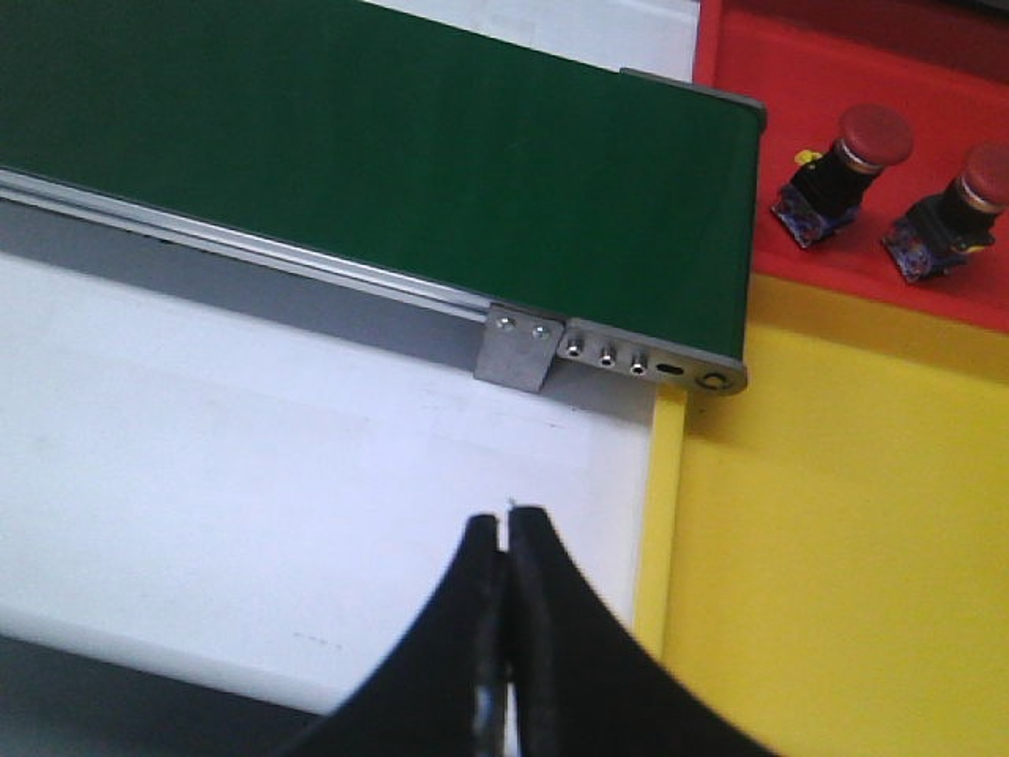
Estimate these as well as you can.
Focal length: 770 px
(1) How much is the distance from the red tray @ (926,59) to the red button @ (877,134) (millimetres)? Return JSON.
Solution: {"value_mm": 206}
(2) If you measured from the camera, would the red button @ (877,134) or the red tray be closer? Return JSON.
Solution: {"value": "red button"}
(3) width check, the red button @ (877,134) vs 70 mm: is it wider
Return JSON.
Solution: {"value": false}
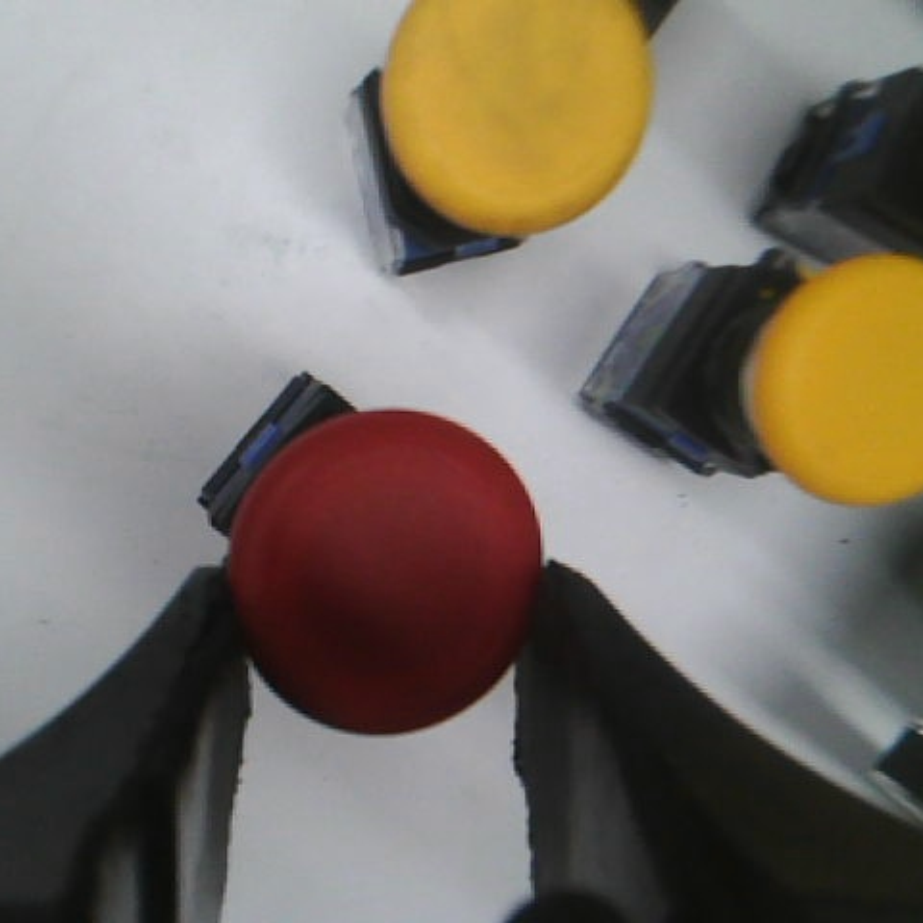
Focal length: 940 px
(4) How much is the distance from the yellow button @ (514,100) to the red button @ (387,547) (millimetres)? Return JSON.
Solution: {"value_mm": 64}
